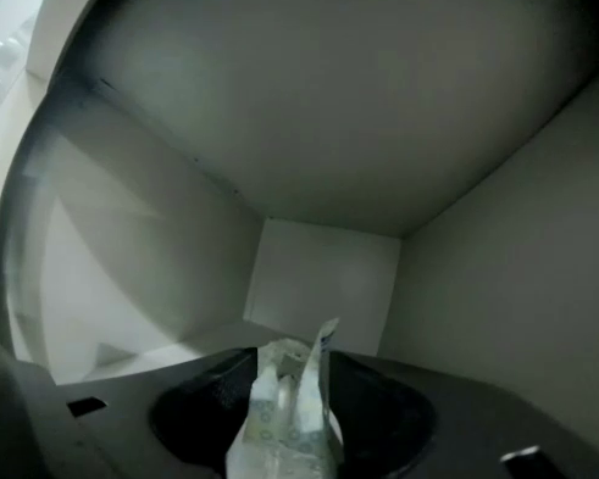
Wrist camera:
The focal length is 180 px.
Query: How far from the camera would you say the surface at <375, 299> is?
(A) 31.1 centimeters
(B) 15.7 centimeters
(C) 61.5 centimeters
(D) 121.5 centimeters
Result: (A)
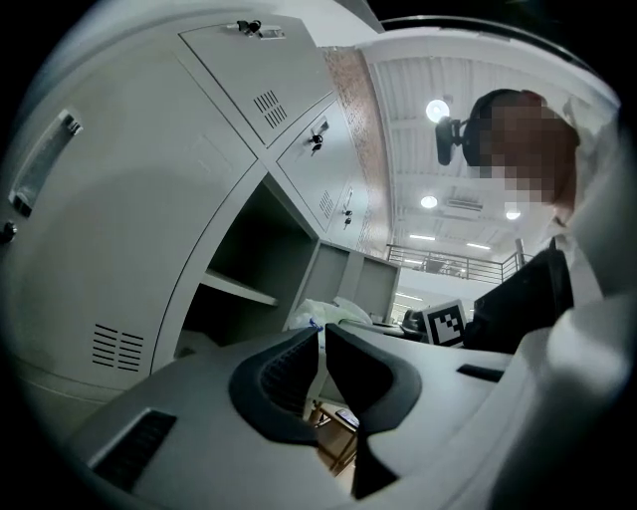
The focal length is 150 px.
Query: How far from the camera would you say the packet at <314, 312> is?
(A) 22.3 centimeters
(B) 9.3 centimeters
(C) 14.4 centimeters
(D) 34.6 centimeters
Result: (A)
